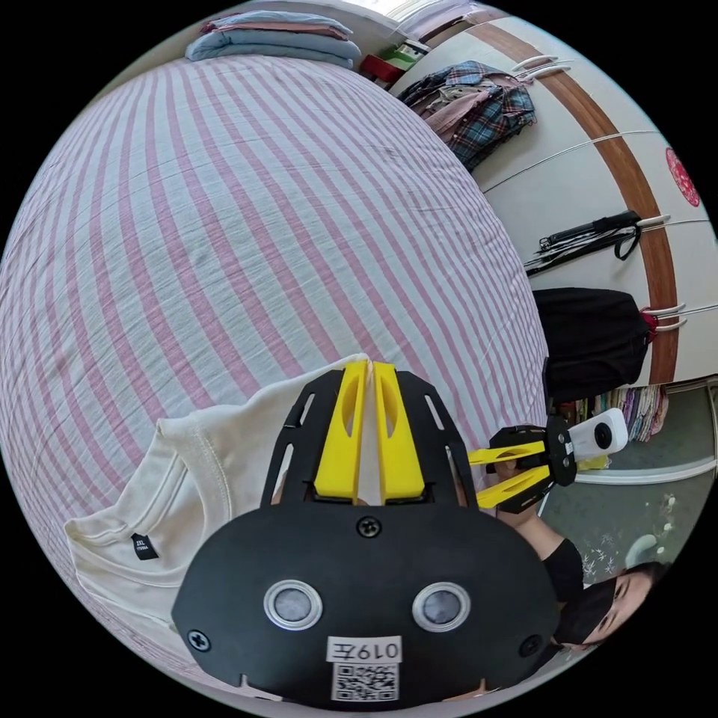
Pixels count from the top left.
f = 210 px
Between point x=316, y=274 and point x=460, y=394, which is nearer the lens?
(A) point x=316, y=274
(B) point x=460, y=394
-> (A) point x=316, y=274
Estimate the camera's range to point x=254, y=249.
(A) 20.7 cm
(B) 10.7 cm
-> (A) 20.7 cm
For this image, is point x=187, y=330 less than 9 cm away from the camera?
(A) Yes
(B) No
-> (B) No
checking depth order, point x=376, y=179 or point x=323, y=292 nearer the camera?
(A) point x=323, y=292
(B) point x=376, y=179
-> (A) point x=323, y=292
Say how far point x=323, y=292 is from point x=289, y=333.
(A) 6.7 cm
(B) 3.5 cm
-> (A) 6.7 cm
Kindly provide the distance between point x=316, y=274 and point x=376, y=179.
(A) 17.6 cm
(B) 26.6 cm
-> (B) 26.6 cm
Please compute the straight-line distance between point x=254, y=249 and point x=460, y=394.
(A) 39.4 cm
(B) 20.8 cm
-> (A) 39.4 cm
